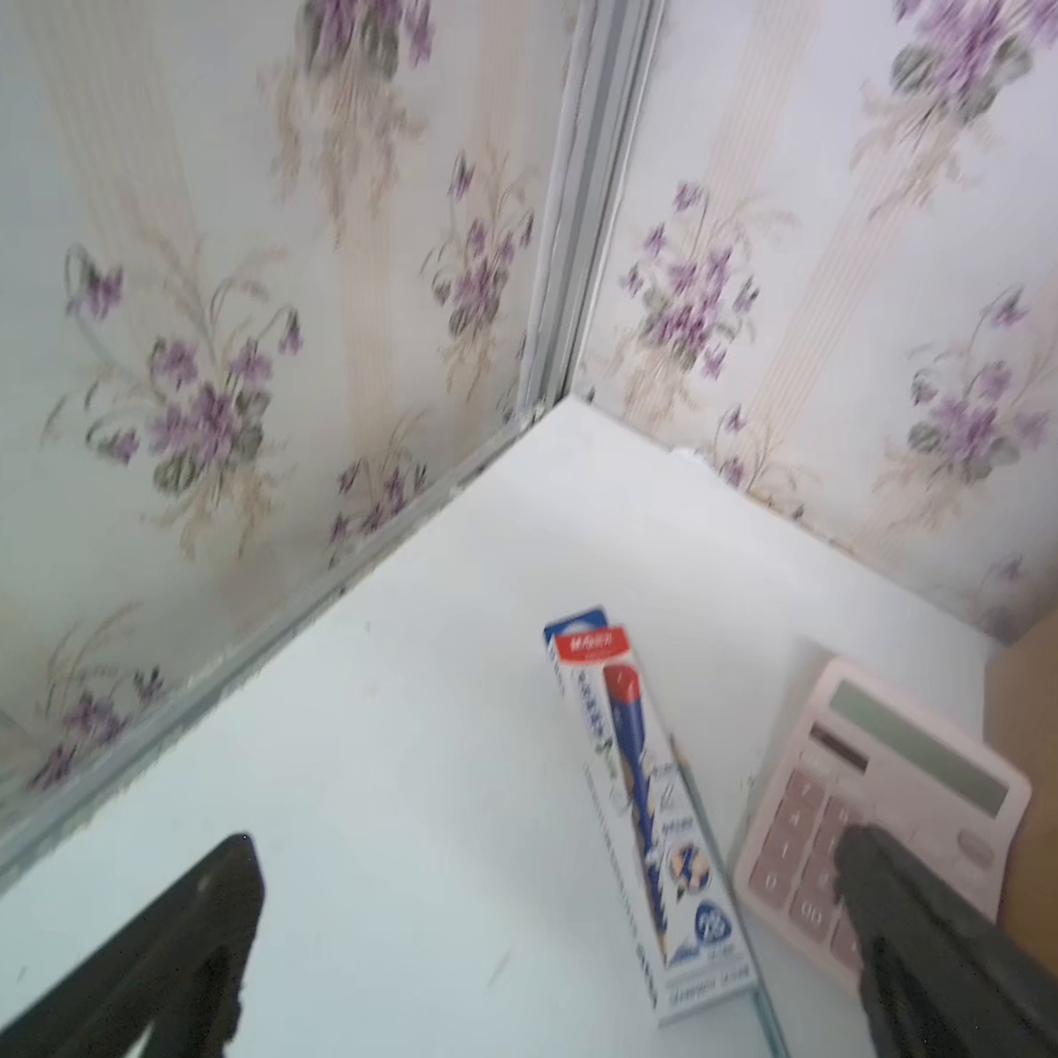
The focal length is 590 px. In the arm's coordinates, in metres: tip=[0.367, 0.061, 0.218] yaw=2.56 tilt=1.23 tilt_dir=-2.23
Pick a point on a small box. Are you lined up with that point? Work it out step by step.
Small box: pixel (681, 912)
Where the gripper would land if lowered vertically: (448, 1020)
Offset right in the picture ~ 0.104 m
Offset up in the picture ~ 0.037 m
Picture right, in the arm's axes = (cos(yaw), sin(yaw)) = (cos(2.56), sin(2.56)) = (-0.836, 0.549)
Picture up, in the arm's axes = (-sin(yaw), cos(yaw)) = (-0.549, -0.836)
Move = offset right * picture right + offset up * picture up = 0.104 * (-0.836, 0.549) + 0.037 * (-0.549, -0.836) = (-0.107, 0.026) m
New position = tip + move = (0.367, 0.061) + (-0.107, 0.026) = (0.260, 0.087) m
Length of the move = sqrt((-0.107)**2 + 0.026**2) = 0.110 m
Lined up (within 0.02 m)? 0.110 >= 0.02, so no
